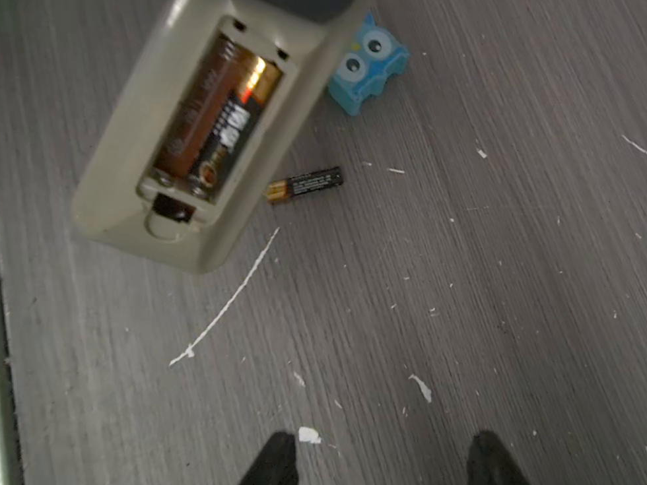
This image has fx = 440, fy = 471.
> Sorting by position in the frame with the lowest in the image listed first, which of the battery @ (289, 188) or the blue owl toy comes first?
the battery
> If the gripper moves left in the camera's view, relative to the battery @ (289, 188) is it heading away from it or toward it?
toward it
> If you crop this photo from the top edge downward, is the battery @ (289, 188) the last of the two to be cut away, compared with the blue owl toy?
yes
